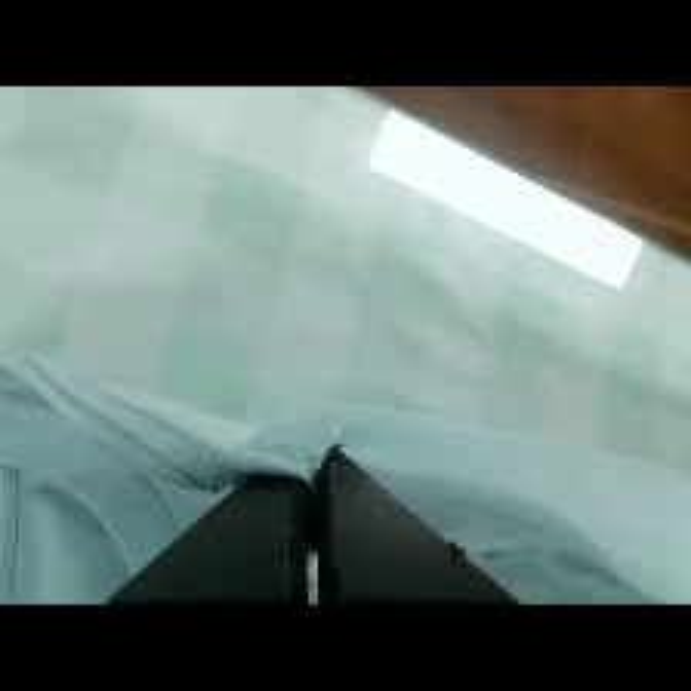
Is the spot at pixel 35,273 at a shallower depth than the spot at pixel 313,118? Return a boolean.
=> True
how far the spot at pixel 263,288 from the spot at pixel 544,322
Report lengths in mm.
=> 154mm.
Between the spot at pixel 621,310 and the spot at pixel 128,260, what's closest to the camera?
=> The spot at pixel 128,260.
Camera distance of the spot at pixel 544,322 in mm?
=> 378mm.
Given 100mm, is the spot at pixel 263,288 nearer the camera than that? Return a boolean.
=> False
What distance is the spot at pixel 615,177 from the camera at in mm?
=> 416mm.
